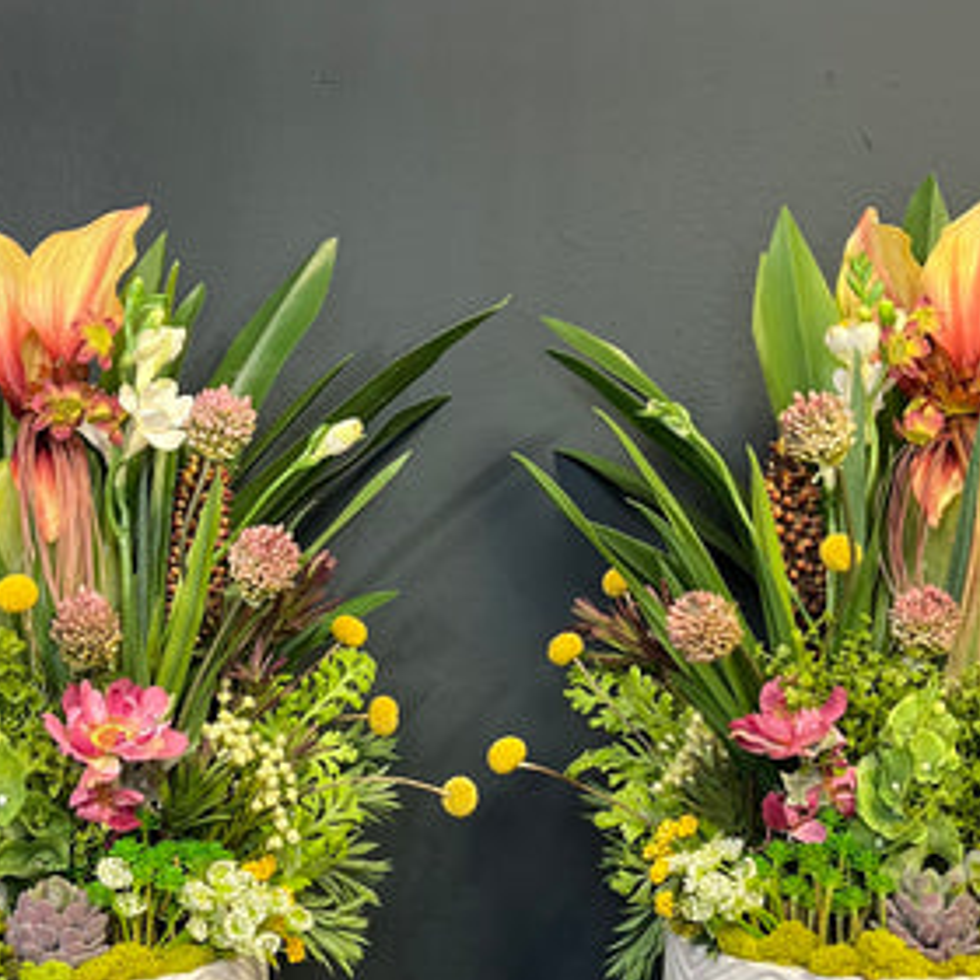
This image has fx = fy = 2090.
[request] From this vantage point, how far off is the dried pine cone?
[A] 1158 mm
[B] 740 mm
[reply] A
